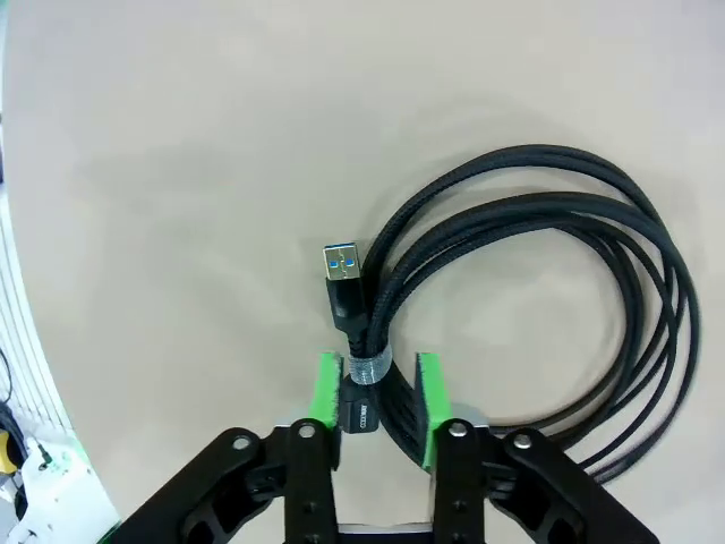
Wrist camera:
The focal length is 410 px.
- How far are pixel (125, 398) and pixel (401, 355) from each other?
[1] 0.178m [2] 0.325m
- 1
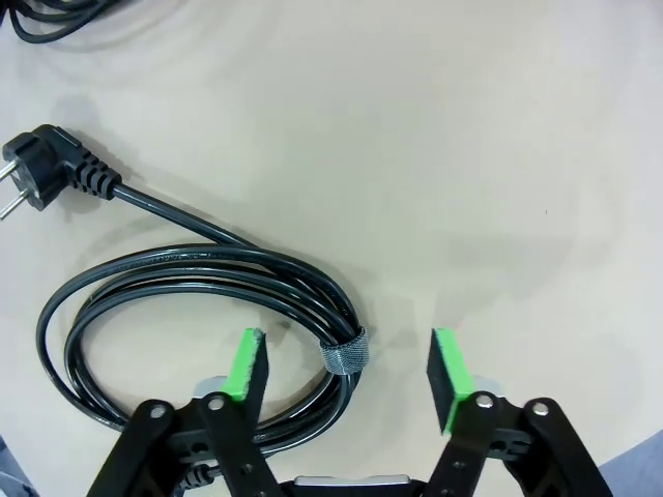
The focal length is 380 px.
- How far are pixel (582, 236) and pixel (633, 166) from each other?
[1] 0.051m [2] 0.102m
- 1
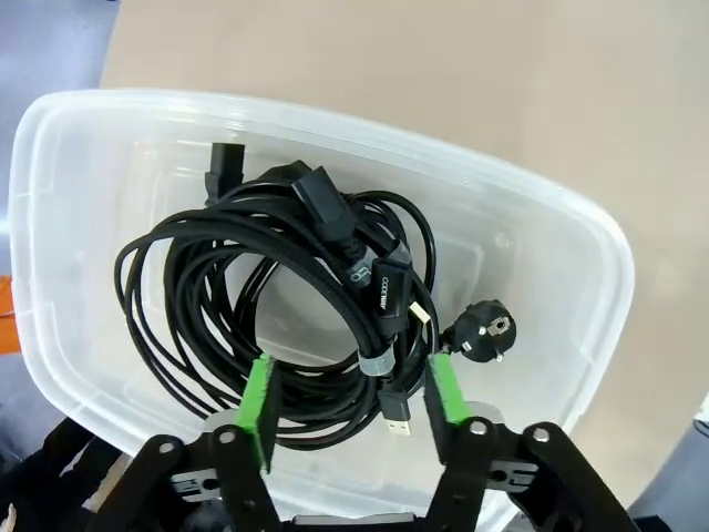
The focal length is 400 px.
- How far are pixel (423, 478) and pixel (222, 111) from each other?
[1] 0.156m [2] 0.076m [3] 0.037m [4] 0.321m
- 4
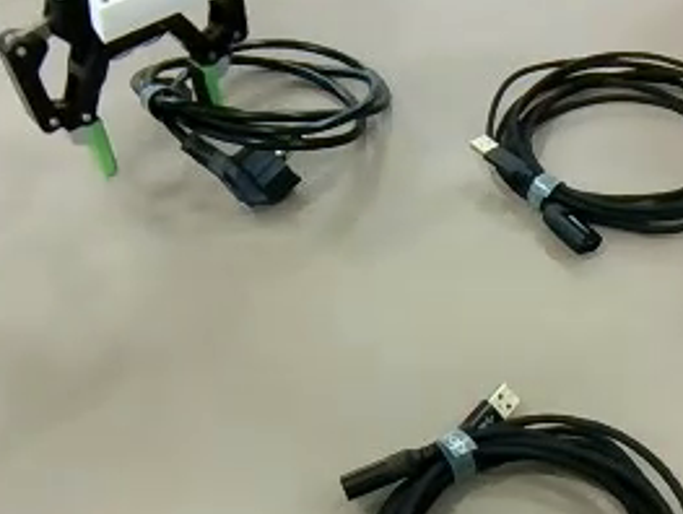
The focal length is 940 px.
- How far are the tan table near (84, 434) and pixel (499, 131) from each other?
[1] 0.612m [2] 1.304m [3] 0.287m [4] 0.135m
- 3
